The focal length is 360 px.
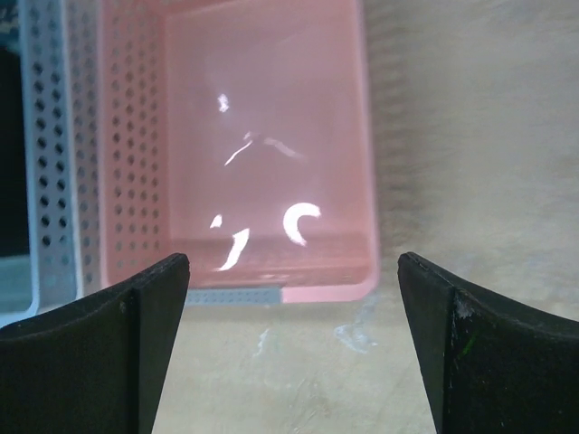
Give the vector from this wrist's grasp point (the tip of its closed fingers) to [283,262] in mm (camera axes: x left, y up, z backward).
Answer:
(10, -21, -173)

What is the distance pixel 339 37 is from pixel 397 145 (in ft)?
0.373

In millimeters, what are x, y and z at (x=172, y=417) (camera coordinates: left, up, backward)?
(120, -191, -343)

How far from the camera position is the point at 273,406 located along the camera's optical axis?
319 mm

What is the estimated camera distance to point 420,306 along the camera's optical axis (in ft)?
0.404

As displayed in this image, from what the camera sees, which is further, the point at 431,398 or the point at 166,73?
the point at 166,73

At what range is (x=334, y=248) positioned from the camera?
1.025ft

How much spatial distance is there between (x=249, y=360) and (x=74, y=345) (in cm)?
27.3

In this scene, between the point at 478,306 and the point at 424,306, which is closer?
the point at 478,306

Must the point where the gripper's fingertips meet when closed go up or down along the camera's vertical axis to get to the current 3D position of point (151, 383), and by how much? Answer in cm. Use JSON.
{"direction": "down", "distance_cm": 3.5}

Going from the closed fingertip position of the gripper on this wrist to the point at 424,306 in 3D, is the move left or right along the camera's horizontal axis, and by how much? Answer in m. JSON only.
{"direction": "right", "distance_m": 0.045}

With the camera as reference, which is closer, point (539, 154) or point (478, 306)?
point (478, 306)

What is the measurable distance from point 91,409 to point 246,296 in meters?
0.164

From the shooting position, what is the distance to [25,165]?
257mm

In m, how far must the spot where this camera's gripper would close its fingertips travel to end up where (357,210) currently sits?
0.171

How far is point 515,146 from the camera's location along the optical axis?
0.281 meters

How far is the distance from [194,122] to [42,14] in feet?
0.461

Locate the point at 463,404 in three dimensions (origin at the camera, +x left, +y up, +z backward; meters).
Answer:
(-0.044, -0.048, -0.092)

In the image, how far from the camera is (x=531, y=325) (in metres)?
0.073

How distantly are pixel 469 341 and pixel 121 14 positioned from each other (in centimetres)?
36.5

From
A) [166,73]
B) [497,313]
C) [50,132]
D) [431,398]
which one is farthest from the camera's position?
[166,73]

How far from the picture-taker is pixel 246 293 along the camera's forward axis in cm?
24.3

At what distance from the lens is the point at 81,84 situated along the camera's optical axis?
30.3cm

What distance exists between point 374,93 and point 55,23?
0.895 feet

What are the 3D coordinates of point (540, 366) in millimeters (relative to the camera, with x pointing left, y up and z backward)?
(-44, -26, -63)

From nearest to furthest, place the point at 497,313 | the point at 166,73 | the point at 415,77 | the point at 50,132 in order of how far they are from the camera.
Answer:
1. the point at 497,313
2. the point at 50,132
3. the point at 415,77
4. the point at 166,73

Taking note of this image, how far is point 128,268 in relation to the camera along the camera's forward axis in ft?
0.981
